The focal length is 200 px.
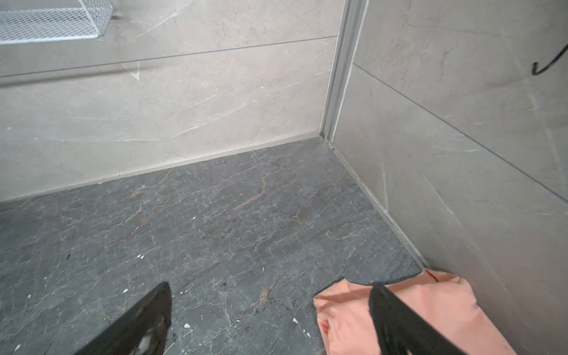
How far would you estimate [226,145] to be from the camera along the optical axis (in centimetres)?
55.5

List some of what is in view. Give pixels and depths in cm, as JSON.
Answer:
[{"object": "peach shirt", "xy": [347, 319], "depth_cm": 27.8}]

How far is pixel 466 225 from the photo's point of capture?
1.040 ft

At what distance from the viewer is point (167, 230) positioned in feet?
1.30

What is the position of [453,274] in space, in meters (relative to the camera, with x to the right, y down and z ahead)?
(0.316, 0.157, 0.344)

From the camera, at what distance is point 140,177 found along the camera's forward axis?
484 millimetres

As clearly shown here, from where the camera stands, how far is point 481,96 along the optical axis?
10.49 inches

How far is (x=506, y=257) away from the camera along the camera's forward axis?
27.9 cm

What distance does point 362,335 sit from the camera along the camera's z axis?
0.893ft

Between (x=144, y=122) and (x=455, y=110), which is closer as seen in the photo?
(x=455, y=110)

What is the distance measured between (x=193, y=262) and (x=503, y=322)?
1.617ft

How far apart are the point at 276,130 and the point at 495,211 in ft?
1.49

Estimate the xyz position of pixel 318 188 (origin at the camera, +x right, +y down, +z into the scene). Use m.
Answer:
(0.109, 0.024, 0.459)

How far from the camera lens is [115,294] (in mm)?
322

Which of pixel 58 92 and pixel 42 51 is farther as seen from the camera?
pixel 58 92

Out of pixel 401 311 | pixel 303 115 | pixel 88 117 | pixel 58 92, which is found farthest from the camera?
pixel 303 115

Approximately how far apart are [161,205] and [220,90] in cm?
27.1

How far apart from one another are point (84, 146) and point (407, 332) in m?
0.61
